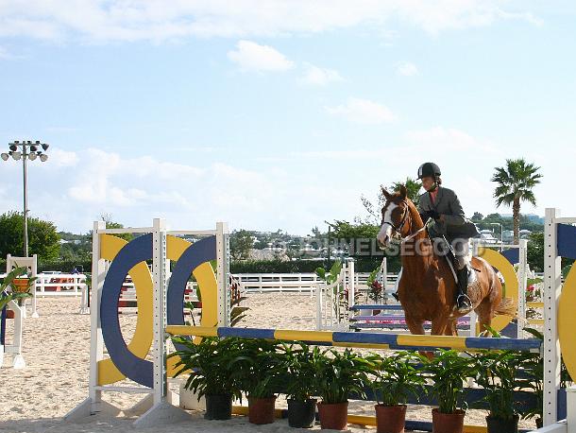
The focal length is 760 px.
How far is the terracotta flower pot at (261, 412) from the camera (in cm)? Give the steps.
Edges: (261, 397), (261, 425)
Real span ≈ 23.3 cm
Apparent span = 425 − 397 = 28 px
Distance from the camera = focal length × real span / apparent span = 760 × 23.3 / 28 = 632.4 cm
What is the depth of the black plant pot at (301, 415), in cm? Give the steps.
Edges: (301, 399), (301, 428)
Real span ≈ 23.5 cm
Apparent span = 428 − 399 = 29 px
Distance from the camera = focal length × real span / apparent span = 760 × 23.5 / 29 = 615.9 cm
